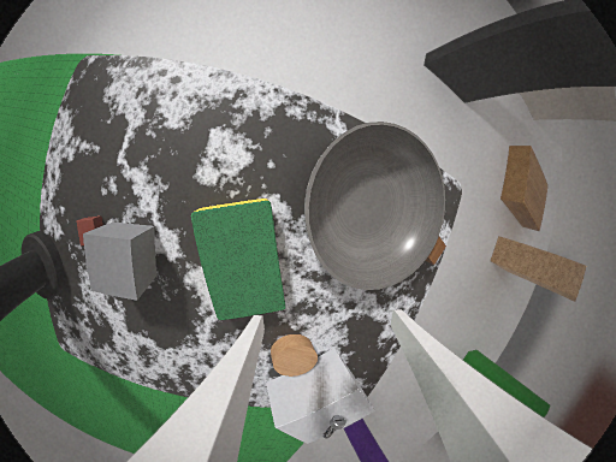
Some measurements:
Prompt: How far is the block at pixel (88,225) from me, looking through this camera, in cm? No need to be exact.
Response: 15 centimetres or so.

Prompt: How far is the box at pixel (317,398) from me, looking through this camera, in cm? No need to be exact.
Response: 21 centimetres or so.

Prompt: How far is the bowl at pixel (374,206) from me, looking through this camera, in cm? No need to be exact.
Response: 24 centimetres or so.

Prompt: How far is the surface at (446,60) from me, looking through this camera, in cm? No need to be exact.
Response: 80 centimetres or so.

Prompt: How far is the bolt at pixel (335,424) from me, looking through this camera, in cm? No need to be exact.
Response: 20 centimetres or so.

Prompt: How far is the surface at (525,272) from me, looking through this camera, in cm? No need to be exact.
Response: 114 centimetres or so.

